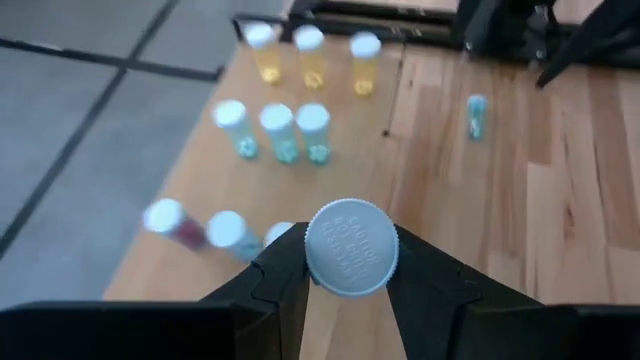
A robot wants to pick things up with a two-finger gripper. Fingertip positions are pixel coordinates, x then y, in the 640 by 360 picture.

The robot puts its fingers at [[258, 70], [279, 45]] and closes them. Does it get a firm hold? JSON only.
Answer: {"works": true}

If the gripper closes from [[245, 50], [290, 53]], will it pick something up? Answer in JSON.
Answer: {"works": true}

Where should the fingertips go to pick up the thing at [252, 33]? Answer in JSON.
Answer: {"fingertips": [[243, 62], [290, 50]]}

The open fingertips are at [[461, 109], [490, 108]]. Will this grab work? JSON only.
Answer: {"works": true}

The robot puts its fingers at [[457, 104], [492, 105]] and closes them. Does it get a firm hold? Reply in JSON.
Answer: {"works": true}

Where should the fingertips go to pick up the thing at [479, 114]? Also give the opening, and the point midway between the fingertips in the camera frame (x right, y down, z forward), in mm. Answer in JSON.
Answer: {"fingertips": [[461, 111], [490, 108]], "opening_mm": 44, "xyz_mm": [235, -111, 492]}

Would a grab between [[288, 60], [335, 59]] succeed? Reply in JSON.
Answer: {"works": true}

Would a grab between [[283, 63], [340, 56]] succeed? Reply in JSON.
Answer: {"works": true}

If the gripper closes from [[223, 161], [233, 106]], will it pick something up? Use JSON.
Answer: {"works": true}

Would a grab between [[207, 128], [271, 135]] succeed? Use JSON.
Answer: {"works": false, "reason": "blocked"}

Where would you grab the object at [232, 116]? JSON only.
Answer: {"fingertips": [[227, 161], [249, 105]]}

